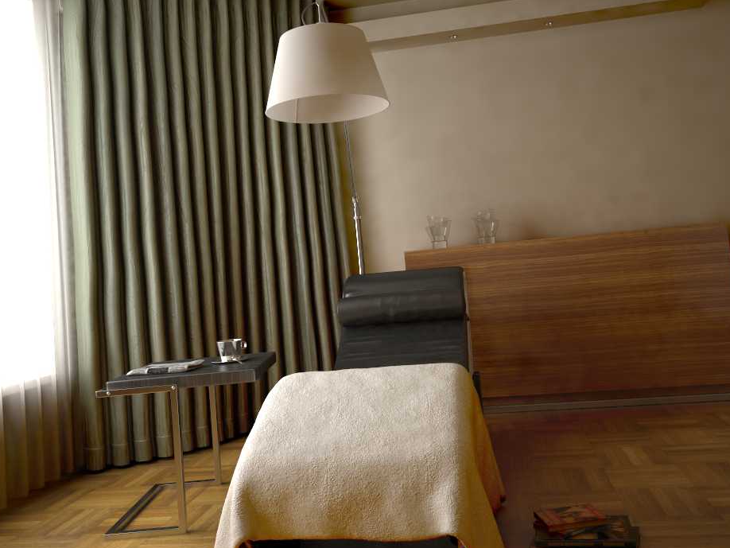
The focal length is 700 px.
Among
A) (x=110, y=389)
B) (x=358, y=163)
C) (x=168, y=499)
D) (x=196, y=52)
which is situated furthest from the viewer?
(x=358, y=163)

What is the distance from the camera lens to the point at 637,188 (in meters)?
4.07

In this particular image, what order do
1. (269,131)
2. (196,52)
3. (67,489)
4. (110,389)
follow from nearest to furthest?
1. (110,389)
2. (67,489)
3. (196,52)
4. (269,131)

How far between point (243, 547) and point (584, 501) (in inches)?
45.9

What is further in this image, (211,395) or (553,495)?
(211,395)

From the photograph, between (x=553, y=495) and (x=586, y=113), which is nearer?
(x=553, y=495)

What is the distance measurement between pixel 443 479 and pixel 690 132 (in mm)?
3117

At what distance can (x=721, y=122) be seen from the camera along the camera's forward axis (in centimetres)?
398

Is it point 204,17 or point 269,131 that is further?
point 269,131

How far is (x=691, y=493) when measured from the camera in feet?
7.84

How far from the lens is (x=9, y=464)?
2.91 m

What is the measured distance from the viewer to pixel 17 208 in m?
3.01

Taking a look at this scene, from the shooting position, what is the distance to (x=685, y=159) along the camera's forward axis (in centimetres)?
402

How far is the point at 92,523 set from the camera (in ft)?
8.70

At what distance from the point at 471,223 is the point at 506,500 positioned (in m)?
2.07

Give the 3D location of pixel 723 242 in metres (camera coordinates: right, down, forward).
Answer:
(1.84, -0.16, 3.59)

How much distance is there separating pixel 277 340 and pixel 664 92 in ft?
8.71

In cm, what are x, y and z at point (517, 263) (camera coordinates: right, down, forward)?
(82, -6, 377)

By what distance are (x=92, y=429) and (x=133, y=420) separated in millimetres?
186

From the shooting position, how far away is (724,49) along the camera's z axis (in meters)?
3.96

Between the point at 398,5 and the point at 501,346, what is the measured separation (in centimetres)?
219

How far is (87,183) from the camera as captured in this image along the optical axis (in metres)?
3.31

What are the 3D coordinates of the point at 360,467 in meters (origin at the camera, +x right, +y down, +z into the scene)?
(-0.01, 0.48, 1.81)
